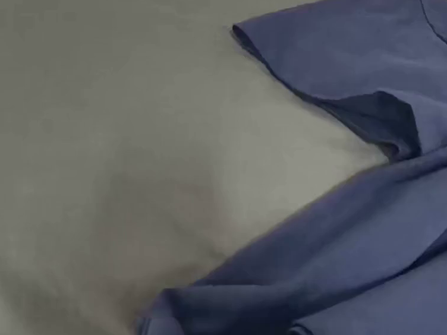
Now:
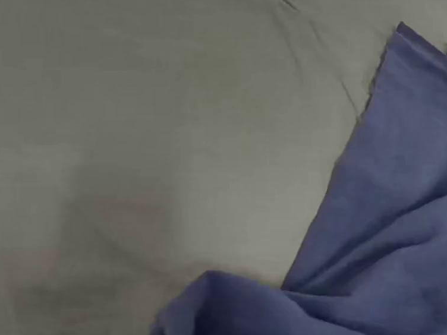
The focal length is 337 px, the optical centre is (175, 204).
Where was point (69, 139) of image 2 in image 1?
[127, 117]
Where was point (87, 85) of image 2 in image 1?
[141, 61]
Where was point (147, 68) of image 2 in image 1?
[203, 43]
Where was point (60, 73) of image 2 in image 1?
[112, 50]
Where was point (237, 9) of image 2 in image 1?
out of view
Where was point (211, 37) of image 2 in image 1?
[267, 12]
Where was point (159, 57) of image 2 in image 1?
[215, 32]
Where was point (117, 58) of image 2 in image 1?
[171, 33]
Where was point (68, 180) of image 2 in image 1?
[128, 161]
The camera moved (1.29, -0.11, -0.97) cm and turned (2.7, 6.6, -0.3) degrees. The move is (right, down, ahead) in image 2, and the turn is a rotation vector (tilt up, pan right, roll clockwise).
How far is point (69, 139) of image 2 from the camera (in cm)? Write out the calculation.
Match in image 1: (127, 117)
Lens distortion: too large to triangulate
Depth by eye ≈ 15.7 cm
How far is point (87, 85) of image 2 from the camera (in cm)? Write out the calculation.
Match in image 1: (141, 61)
Lens distortion: too large to triangulate
Depth by eye ≈ 17.7 cm
